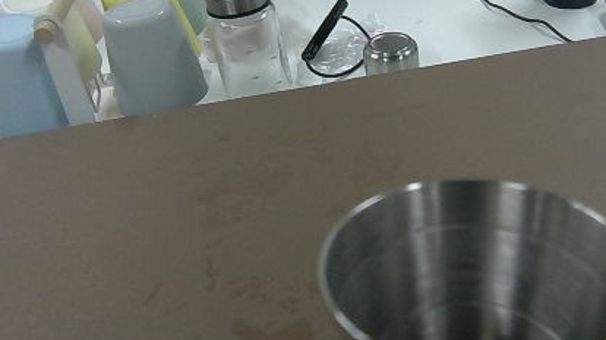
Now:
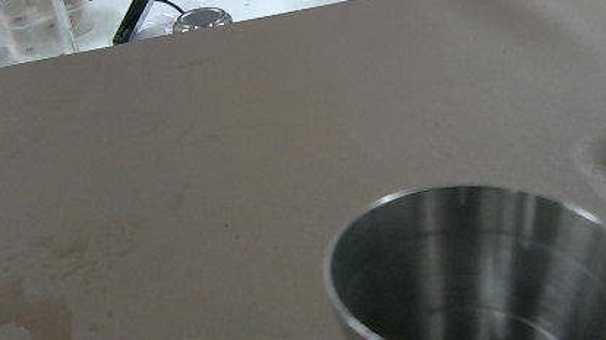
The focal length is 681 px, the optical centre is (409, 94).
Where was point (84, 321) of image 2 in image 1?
out of view
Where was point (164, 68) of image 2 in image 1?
[385, 111]
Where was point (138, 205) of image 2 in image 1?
hidden
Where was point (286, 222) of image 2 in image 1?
hidden
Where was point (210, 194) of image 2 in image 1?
hidden
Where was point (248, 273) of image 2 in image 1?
out of view
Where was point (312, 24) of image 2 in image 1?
[515, 71]
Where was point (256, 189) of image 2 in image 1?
hidden
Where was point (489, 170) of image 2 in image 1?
out of view
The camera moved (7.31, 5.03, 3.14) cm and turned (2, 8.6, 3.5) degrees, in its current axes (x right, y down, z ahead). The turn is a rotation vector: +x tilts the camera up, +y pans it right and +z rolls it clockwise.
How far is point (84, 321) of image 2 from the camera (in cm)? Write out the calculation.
In image 1: out of view, so can't triangulate
Depth ≈ 27.1 cm
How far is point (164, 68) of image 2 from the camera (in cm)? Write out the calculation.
In image 1: (385, 111)
Lens distortion: small
Corrected for the turn = (385, 111) rotated by (-2, -8.6, -3.5) degrees = (283, 140)
Disparity in x = 283 − 164 = 119 px
Pixels from centre = 283 − 409 = -126 px
Depth = (focal length × move right − pixels from centre × move ahead) / disparity = (681 × 7.31 − (-126) × 3.14) / 119 = (4978.11 − (-395.64)) / 119 = 5373.75 / 119 = 45.2 cm
